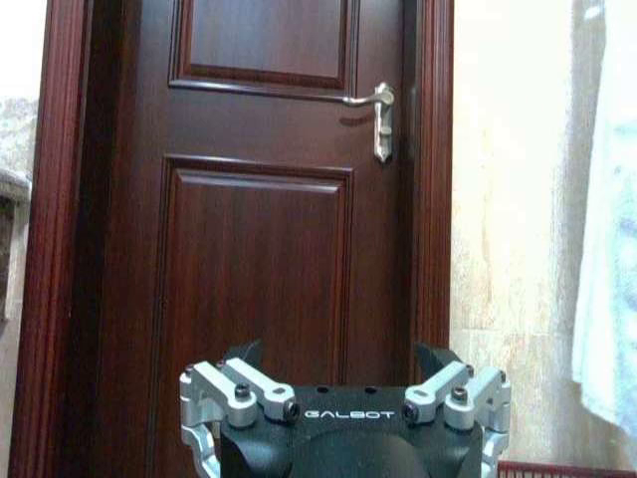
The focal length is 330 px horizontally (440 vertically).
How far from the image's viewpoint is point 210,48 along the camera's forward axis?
0.765m

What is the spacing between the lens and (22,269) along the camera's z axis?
60.7cm

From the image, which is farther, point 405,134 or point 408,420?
point 405,134

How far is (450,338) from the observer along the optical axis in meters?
0.658

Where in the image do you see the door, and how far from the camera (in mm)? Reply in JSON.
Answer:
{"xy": [259, 199], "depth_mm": 752}

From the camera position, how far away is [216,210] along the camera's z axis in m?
0.744

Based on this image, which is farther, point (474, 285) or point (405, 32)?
point (405, 32)

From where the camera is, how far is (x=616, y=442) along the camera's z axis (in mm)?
663

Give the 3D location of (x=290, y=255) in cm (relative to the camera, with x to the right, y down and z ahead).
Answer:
(-7.9, 2.3, 75.0)

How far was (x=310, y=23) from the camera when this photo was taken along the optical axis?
30.94 inches

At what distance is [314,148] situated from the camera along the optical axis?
767 millimetres

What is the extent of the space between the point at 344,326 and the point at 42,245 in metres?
0.612

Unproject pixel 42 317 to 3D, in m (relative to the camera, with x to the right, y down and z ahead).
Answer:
(-0.522, 0.104, 0.593)

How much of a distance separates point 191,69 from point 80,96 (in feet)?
0.752

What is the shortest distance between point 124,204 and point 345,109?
1.755 feet

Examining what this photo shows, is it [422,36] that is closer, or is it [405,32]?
[422,36]

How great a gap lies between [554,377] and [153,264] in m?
0.880

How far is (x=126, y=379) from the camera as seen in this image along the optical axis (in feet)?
2.321
